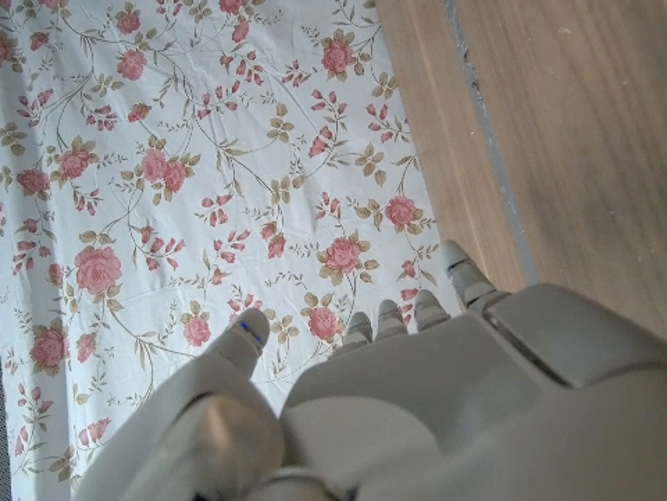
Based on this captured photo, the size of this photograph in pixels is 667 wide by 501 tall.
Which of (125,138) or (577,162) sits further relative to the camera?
(125,138)

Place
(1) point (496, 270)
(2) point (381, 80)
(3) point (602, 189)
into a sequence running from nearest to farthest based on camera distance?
(3) point (602, 189) → (1) point (496, 270) → (2) point (381, 80)

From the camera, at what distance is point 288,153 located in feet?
1.850

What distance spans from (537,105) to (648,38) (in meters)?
0.071

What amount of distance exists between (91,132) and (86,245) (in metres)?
0.209

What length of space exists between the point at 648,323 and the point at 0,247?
3.082ft

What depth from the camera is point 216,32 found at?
0.623 metres

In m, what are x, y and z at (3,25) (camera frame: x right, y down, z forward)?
(-0.717, -0.448, 0.709)

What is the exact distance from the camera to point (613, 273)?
153 mm

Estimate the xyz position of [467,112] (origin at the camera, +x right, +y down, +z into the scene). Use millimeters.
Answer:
(122, -115, 279)

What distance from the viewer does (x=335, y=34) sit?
1.894 ft

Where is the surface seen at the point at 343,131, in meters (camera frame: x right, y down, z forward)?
(0.019, -0.193, 0.553)

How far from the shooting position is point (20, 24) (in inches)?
27.41

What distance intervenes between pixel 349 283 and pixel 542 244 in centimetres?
33.4

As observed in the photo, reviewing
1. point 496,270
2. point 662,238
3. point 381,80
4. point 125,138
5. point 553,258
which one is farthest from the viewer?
point 125,138

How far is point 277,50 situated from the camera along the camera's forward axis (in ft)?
1.949

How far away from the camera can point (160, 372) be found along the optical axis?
54.2cm

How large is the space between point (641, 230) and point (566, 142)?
0.187 ft

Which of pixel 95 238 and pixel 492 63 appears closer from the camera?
pixel 492 63

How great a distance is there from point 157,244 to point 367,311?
0.398 metres

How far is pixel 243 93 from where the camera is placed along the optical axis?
1.952ft

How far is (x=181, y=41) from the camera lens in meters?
0.634
